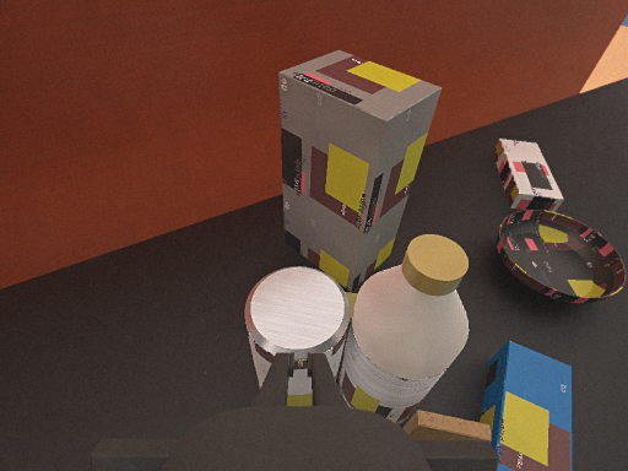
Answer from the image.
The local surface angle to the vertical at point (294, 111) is 0 degrees.
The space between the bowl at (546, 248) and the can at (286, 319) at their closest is 215 mm.
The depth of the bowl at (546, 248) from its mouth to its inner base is 25 mm.
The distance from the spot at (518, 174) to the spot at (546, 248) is 120 mm.
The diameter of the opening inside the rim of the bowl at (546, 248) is 124 mm.
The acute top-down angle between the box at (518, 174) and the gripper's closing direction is 80 degrees.
